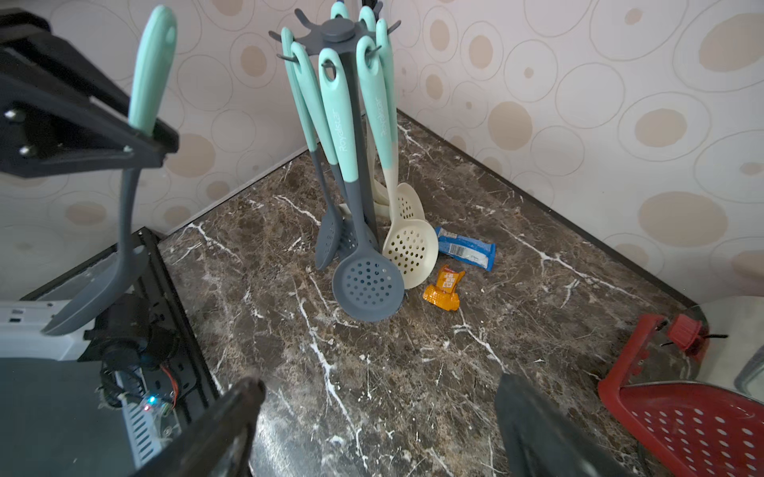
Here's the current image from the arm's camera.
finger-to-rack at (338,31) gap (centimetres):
22.3
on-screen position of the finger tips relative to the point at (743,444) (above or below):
above
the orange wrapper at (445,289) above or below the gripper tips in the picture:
above
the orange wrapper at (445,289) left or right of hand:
right
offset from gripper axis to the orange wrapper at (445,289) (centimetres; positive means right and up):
11.7, -21.6
